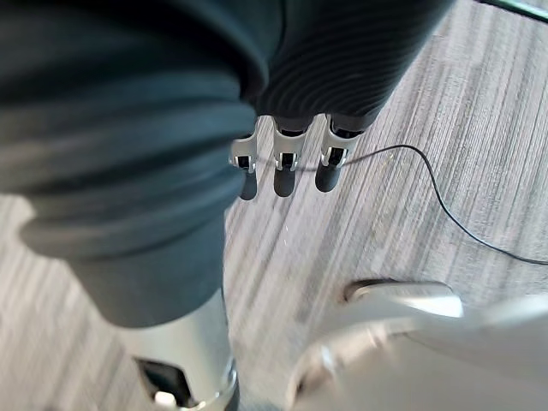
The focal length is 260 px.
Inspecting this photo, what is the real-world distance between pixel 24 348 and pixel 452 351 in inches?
44.20

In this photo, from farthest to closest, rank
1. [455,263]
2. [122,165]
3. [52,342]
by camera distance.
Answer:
[52,342], [455,263], [122,165]

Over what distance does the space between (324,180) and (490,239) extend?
0.506 metres

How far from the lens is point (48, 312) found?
78.2 centimetres

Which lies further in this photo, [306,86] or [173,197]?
[306,86]

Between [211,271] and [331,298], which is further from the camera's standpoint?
[331,298]

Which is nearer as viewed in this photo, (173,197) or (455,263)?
(173,197)

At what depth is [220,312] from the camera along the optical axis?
7.7 centimetres

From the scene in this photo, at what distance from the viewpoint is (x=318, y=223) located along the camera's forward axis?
1.926 ft

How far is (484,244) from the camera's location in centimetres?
50.3

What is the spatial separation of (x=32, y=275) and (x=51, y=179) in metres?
1.083

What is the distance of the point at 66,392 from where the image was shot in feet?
2.343

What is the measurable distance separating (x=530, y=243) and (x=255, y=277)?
54.4cm

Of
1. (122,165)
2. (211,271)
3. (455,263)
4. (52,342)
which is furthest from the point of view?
(52,342)

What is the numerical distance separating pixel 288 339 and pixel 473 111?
24.29 inches

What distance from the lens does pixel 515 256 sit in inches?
19.24

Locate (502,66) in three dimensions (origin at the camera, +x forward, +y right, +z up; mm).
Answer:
(531, 483, 310)

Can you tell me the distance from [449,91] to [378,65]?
0.638 metres

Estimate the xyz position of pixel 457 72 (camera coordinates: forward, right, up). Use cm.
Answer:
(55.3, 40.3, 30.7)

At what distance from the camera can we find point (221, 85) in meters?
0.052

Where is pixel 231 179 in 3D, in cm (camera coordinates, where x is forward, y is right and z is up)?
(6.6, -0.9, 0.9)

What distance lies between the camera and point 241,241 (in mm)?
628

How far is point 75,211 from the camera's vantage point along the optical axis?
0.157 ft
